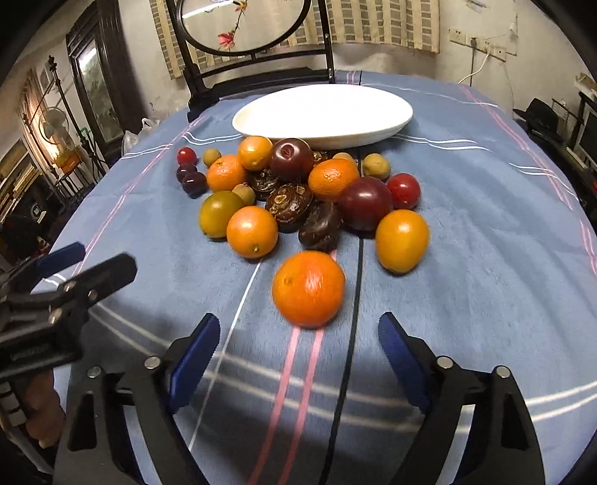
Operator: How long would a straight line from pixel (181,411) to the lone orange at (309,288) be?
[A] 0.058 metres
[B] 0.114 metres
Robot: B
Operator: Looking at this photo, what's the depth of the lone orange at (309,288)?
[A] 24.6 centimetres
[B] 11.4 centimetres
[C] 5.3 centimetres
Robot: B
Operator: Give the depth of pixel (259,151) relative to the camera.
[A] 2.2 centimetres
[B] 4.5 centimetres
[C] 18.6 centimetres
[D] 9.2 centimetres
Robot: C
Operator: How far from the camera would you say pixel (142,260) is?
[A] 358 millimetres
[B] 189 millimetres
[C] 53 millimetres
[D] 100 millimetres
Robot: B
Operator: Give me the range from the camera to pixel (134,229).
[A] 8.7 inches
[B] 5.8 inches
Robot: A
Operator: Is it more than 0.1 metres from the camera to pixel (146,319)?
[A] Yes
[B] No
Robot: A
